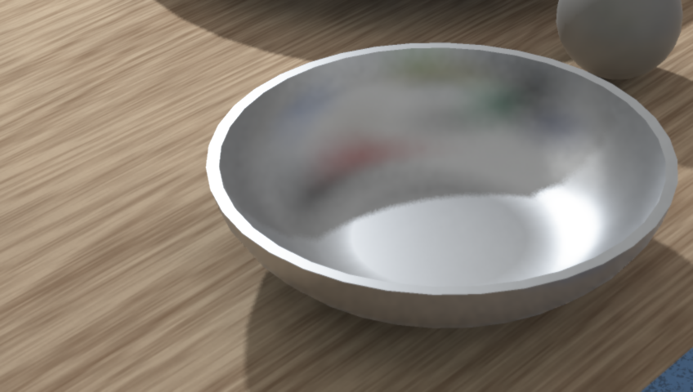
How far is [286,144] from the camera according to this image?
41.9 centimetres

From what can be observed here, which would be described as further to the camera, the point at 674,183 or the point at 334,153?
the point at 334,153

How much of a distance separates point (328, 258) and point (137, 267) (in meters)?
0.051

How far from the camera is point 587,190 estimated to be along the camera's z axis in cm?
40.9

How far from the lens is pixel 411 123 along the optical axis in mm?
436

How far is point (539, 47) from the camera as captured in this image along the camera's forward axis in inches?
19.56

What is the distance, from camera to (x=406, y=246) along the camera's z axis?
398 millimetres

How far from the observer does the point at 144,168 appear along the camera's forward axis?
43.9cm

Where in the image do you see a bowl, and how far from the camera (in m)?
(442, 182), 0.423 m

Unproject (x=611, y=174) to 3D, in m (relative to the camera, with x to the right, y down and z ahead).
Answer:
(0.071, -0.006, 0.407)

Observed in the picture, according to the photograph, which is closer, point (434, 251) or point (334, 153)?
point (434, 251)

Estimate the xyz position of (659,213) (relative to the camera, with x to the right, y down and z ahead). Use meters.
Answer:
(0.075, 0.004, 0.364)

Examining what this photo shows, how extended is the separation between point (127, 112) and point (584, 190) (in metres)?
0.145

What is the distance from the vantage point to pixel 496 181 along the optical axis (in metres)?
0.423

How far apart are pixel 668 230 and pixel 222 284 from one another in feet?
0.396

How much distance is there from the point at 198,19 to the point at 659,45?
15.7cm

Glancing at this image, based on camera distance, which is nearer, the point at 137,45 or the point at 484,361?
the point at 484,361

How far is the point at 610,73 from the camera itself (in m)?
0.467
